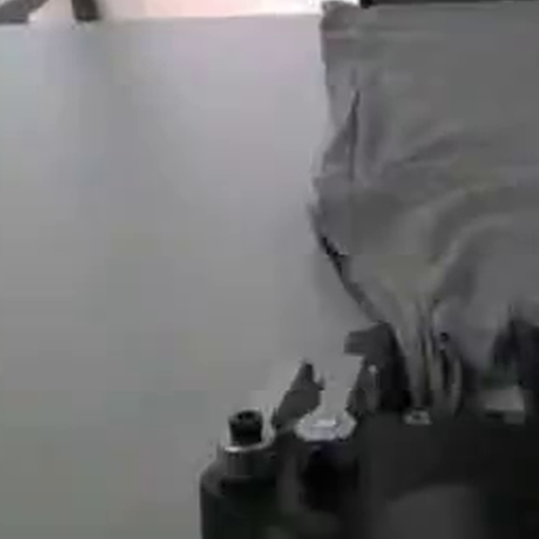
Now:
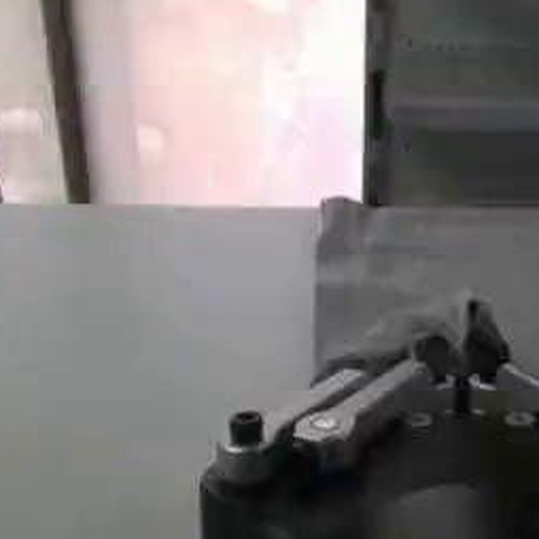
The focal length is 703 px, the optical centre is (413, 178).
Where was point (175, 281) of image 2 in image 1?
[216, 53]
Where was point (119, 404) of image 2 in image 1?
[193, 106]
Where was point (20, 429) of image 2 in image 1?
[132, 118]
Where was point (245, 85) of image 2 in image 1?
out of view
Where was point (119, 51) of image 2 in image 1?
out of view
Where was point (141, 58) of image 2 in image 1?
out of view
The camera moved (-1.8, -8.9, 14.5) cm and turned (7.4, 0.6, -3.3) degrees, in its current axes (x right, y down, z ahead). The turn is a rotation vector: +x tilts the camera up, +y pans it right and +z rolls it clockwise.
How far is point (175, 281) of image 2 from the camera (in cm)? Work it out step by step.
In image 1: (216, 53)
Lens distortion: small
Without the rotation = (216, 53) rotated by (-7.4, -0.6, 3.3) degrees = (216, 134)
Shift in y = 134 − 281 = -147 px
Pixels from centre = 134 − 178 = -44 px
Depth = (focal length × move down − pixels from centre × move ahead) ÷ shift = (703 × (-8.9) − (-44) × 14.5) ÷ (-147) = (-6256.7 − (-638)) ÷ (-147) = -5618.7 ÷ (-147) = 38.2 cm
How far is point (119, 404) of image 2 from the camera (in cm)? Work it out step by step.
In image 1: (193, 106)
Lens distortion: small
Without the rotation = (193, 106) rotated by (-7.4, -0.6, 3.3) degrees = (188, 184)
Shift in y = 184 − 404 = -220 px
Pixels from centre = 184 − 178 = 6 px
Depth = (focal length × move down − pixels from centre × move ahead) ÷ shift = (703 × (-8.9) − 6 × 14.5) ÷ (-220) = (-6256.7 − 87) ÷ (-220) = -6343.7 ÷ (-220) = 28.8 cm
